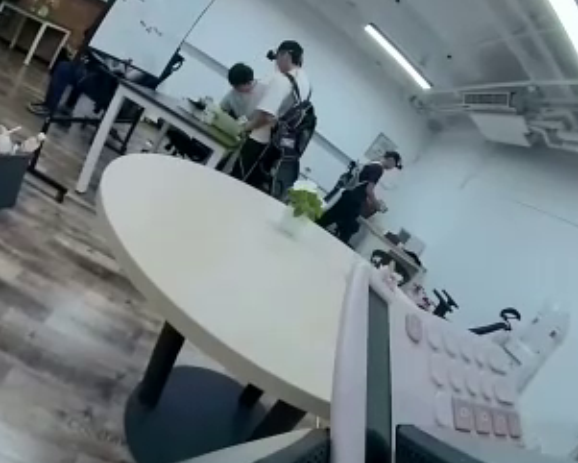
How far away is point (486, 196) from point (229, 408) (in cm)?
404.8

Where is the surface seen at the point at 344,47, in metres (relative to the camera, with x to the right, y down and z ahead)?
(0.844, -3.345, 4.916)

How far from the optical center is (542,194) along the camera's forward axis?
2.69m

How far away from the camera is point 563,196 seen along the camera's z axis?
2.42 metres

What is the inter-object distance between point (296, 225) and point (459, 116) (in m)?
5.41

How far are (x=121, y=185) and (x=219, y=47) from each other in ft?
16.86

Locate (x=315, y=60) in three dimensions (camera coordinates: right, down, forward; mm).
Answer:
(357, -3014, 4936)

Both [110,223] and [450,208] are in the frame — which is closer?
[110,223]

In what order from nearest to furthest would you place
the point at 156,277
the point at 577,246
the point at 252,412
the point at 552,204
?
1. the point at 156,277
2. the point at 252,412
3. the point at 577,246
4. the point at 552,204

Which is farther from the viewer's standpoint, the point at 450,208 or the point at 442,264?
the point at 450,208

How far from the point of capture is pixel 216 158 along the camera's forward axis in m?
1.89

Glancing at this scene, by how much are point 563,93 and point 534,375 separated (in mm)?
3203

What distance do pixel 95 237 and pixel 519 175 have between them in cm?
449.8

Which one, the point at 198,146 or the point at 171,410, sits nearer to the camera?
the point at 171,410

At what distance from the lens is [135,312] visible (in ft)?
4.25

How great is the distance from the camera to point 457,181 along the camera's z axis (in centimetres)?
421.2

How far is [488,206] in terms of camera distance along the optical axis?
3363mm

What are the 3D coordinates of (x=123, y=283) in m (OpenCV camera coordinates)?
(-0.843, 0.232, 1.429)

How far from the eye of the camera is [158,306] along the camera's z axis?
0.30 meters

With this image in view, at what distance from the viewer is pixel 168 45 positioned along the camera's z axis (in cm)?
231.5

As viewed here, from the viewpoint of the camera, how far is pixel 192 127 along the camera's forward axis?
71.02 inches

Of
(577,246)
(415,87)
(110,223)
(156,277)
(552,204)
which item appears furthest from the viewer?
(415,87)

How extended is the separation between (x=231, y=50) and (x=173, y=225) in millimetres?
5203
